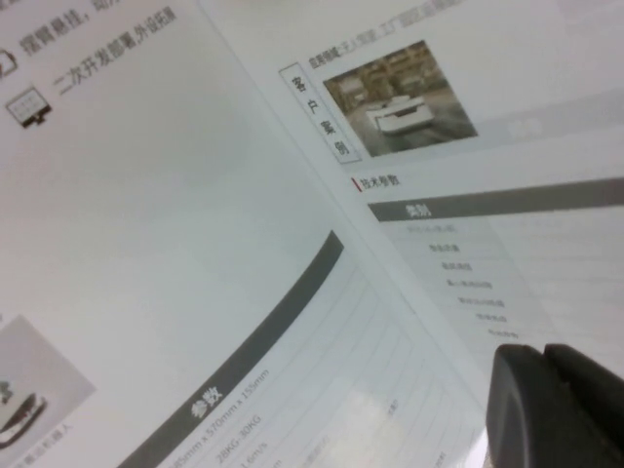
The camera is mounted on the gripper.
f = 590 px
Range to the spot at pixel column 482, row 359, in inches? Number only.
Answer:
8.7
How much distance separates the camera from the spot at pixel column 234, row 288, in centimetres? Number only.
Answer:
17.3
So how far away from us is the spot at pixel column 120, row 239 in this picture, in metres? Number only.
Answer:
0.152
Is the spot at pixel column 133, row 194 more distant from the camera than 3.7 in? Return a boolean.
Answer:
True
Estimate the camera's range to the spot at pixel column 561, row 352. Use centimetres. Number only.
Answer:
10.6
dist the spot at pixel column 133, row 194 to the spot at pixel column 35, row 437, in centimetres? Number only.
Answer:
6.3
